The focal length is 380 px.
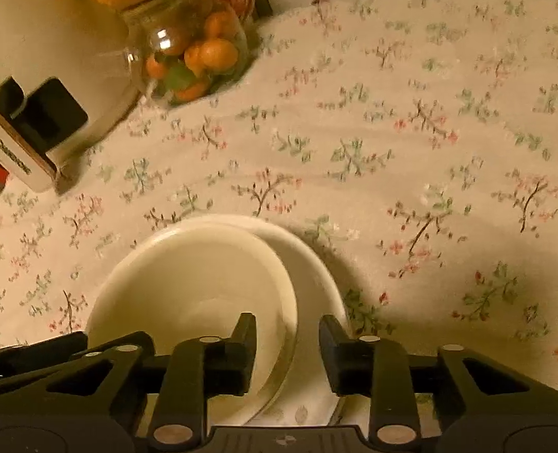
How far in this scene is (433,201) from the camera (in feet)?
0.86

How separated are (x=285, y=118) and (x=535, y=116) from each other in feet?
0.77

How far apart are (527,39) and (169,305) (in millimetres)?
450

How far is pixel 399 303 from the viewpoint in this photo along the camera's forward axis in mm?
233

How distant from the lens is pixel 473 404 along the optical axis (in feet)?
0.19

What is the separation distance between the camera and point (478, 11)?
0.37 m

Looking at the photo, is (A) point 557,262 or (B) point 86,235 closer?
(A) point 557,262

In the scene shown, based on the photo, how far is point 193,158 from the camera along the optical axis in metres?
0.35

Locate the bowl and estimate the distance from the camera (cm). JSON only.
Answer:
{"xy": [193, 290], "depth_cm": 19.9}

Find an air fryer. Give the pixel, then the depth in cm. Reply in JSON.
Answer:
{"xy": [8, 40], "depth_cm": 27.8}

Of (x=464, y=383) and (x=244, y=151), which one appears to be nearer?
(x=464, y=383)

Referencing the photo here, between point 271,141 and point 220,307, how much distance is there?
0.18 m

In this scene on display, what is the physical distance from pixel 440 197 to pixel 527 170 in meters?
0.08

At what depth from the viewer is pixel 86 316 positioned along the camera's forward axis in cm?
29.8

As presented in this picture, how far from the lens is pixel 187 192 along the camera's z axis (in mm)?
324

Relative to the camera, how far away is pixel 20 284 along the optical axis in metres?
0.35

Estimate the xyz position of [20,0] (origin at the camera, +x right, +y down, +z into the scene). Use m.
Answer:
(-0.259, -0.226, 0.264)

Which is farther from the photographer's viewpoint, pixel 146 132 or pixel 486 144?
pixel 146 132

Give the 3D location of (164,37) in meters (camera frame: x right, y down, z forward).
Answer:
(-0.122, -0.200, 0.355)

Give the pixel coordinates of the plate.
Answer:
(315,274)
